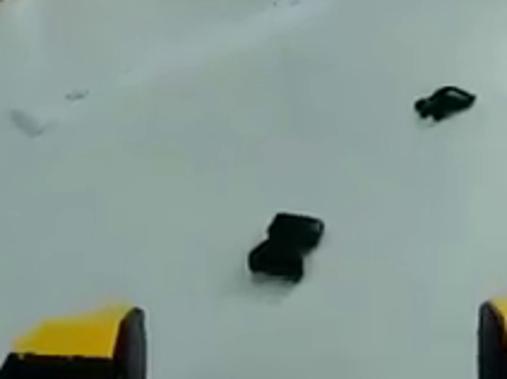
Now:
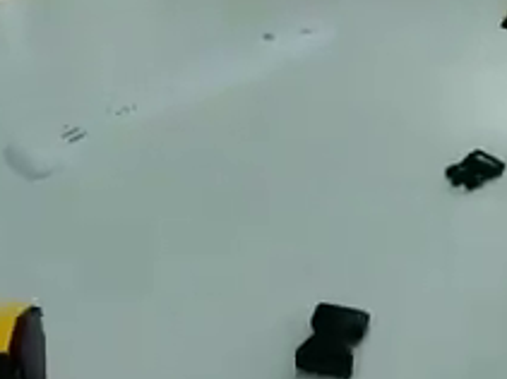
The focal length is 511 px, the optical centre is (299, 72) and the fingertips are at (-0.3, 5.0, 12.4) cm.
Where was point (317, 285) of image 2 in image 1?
[281, 204]
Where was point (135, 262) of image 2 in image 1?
[119, 195]
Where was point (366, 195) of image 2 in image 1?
[338, 129]
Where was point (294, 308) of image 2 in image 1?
[256, 222]
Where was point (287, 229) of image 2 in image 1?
[259, 159]
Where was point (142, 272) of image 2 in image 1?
[124, 202]
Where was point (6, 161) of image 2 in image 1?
[10, 123]
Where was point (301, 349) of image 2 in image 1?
[254, 252]
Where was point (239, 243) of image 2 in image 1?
[213, 172]
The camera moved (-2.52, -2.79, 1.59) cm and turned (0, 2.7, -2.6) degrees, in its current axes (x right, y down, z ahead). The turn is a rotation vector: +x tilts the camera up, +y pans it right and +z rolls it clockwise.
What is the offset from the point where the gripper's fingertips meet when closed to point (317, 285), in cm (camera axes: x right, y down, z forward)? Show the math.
In image 1: (281, 204)
Lens distortion: too large to triangulate
Estimated depth ~ 18.2 cm
Right of the camera ~ 0.7 cm
Down from the camera ~ 8.1 cm
From the fingertips = (right, down, depth) - fingertips = (0.7, 8.1, 18.2) - (-0.3, 5.0, 12.4) = (1.0, 3.1, 5.8) cm
If I closed now, would that point be between the fingertips? no
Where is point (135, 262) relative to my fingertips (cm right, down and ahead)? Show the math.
In image 1: (119, 195)
Lens distortion: too large to triangulate
Estimated depth ~ 19.5 cm
Right of the camera ~ -6.8 cm
Down from the camera ~ 8.0 cm
From the fingertips = (right, down, depth) - fingertips = (-6.8, 8.0, 19.5) - (-0.3, 5.0, 12.4) = (-6.5, 3.0, 7.1) cm
If I closed now, would that point be between the fingertips? no
